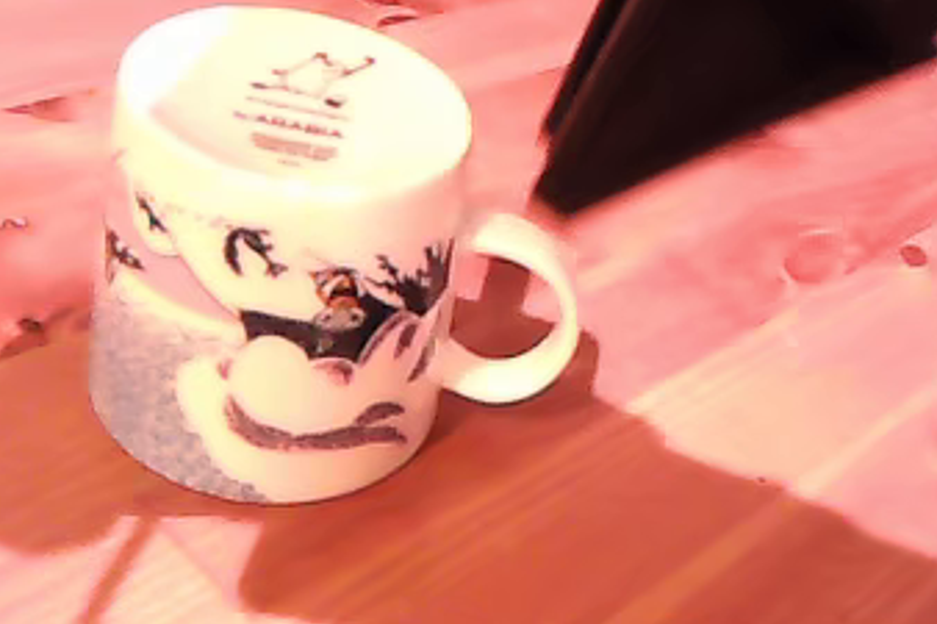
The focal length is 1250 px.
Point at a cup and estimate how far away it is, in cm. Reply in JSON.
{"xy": [289, 223], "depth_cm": 24.3}
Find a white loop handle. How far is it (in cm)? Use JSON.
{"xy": [505, 237], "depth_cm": 29.0}
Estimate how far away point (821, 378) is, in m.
0.382
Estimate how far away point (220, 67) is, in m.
0.264
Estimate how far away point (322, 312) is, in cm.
25.6
